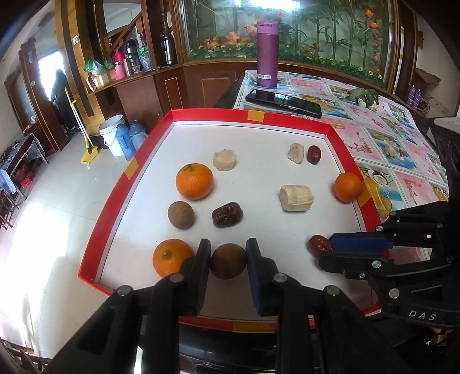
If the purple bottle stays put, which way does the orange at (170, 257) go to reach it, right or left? right
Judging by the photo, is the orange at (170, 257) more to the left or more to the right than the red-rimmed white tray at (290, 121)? left
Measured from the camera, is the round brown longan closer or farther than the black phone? closer
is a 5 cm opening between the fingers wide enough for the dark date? yes
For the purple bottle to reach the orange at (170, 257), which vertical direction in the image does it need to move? down
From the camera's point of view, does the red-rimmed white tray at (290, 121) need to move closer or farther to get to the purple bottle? farther
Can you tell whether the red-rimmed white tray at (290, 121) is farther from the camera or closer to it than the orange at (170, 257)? farther
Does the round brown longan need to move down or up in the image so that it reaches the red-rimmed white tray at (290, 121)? up
